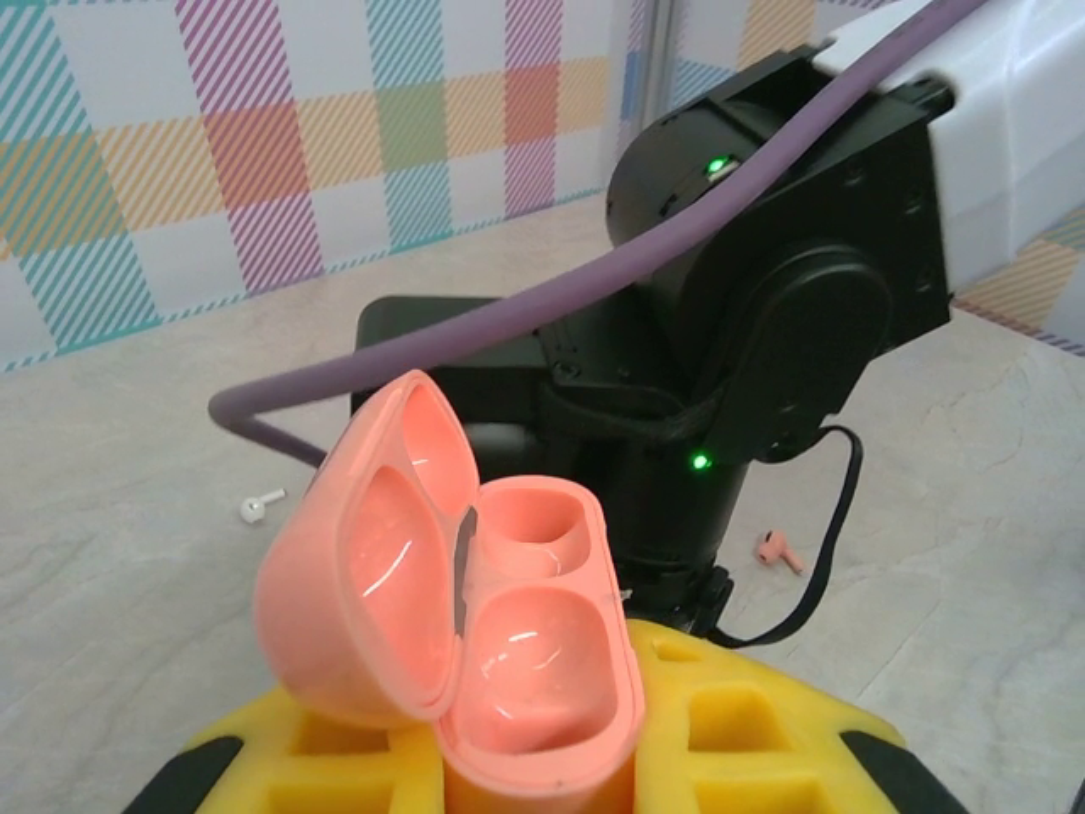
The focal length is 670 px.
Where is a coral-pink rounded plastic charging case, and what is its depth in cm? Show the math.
Pixel: (400, 618)
Edge pixels: (302, 501), (641, 713)
Size in pixels = √((641 − 302)² + (713 − 501)²) = 400 px
Actual size ≈ 3.9 cm
Distance = focal length × actual size / size in pixels = 670 × 3.9 / 400 = 6.5 cm
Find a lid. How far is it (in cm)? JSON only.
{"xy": [404, 504], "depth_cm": 7.7}
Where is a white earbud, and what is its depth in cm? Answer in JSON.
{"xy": [255, 507], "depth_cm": 43.4}
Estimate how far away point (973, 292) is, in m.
0.740
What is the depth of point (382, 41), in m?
0.665
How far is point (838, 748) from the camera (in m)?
0.059
